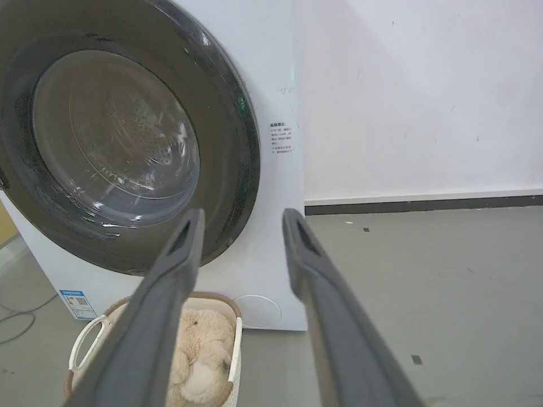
Let me know the depth of the door @ column 115, row 146. Reply in plain English. About 49.1 centimeters.
Using depth, how far is the surface at column 212, row 281 from the door @ column 115, row 146? Reply in plain English. Roughly 33.2 centimeters.
Nearer to camera: the surface at column 487, row 260, or the surface at column 161, row 239? Reply in plain English. the surface at column 161, row 239
